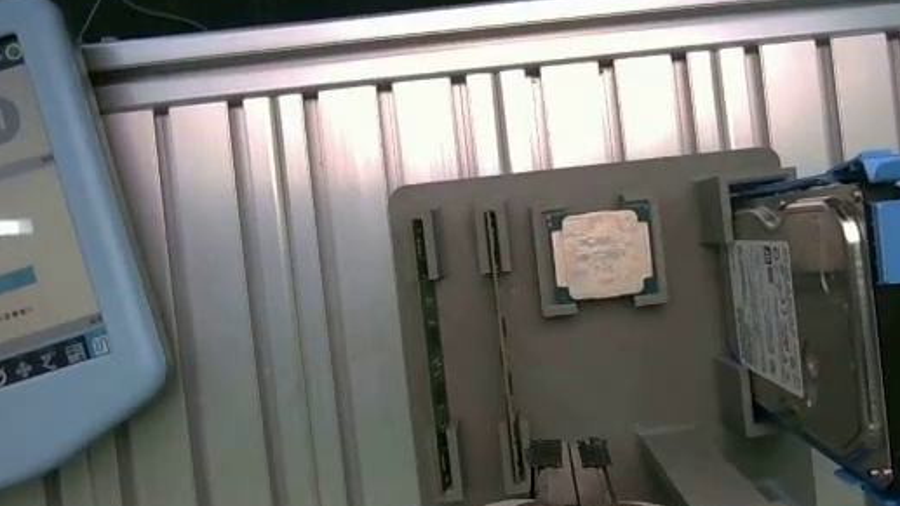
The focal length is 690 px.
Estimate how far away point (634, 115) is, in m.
0.369
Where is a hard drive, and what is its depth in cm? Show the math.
Location: (834, 320)
Opposite edges: (829, 184), (844, 467)
Size in the image = √((844 − 829)² + (467 − 184)²) = 283 px
True size ≈ 10.0 cm
Distance = focal length × true size / size in the image = 690 × 10.0 / 283 = 24.4 cm
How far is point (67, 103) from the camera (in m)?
0.331
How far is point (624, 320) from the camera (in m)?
0.359
